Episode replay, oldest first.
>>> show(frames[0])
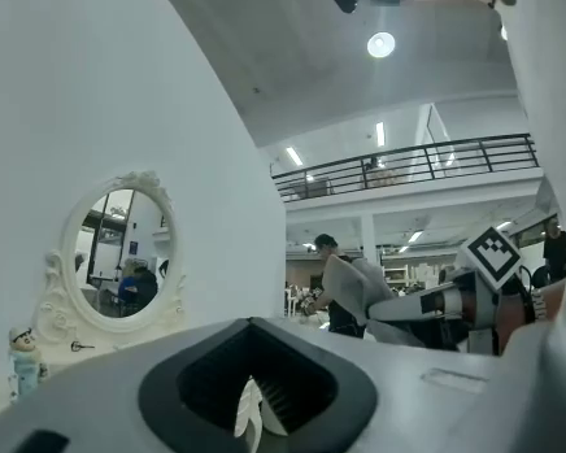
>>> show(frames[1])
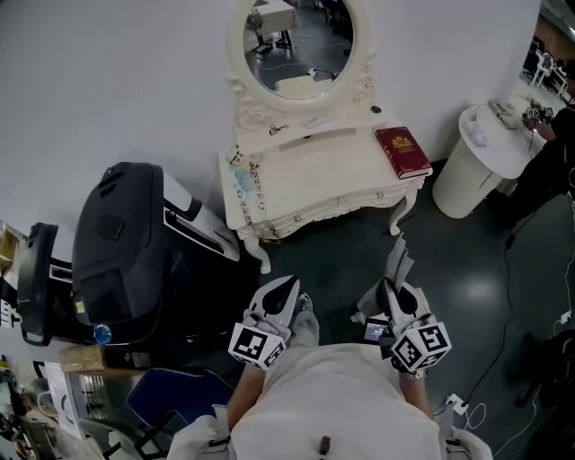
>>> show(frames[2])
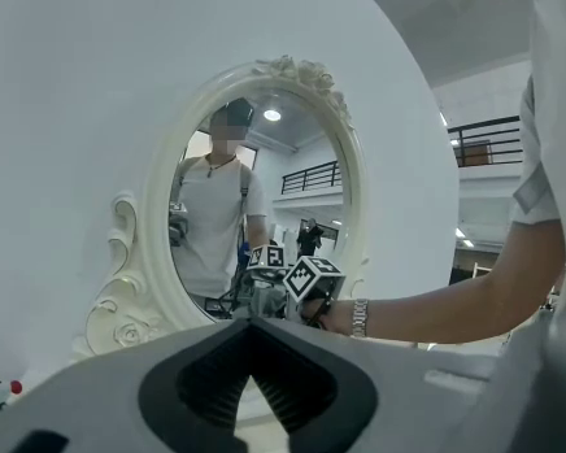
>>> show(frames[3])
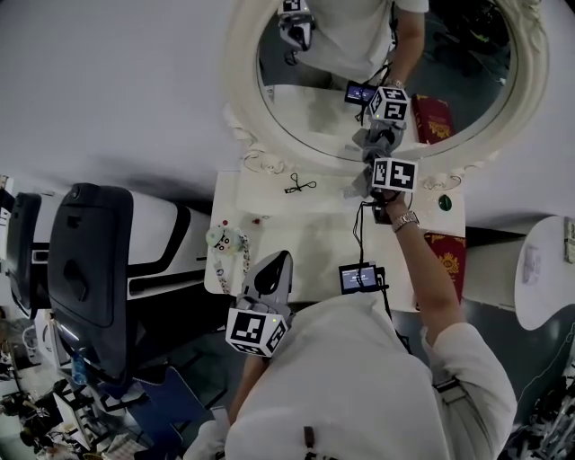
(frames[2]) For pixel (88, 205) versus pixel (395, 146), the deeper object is pixel (395, 146).
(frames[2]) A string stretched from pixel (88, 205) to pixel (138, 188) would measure 0.10 m.
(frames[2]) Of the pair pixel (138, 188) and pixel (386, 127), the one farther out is pixel (386, 127).
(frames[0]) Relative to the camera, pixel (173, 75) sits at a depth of 0.92 m.
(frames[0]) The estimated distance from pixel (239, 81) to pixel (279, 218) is 3.88 m.
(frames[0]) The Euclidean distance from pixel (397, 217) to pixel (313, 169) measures 2.03 m.
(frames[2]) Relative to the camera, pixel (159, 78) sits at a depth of 0.26 m.
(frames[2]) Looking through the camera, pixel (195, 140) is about 0.32 m away.
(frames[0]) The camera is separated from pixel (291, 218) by 4.23 m.
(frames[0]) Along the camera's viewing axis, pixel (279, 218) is 2.20 m out.
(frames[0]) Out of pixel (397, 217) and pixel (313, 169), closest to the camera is pixel (397, 217).
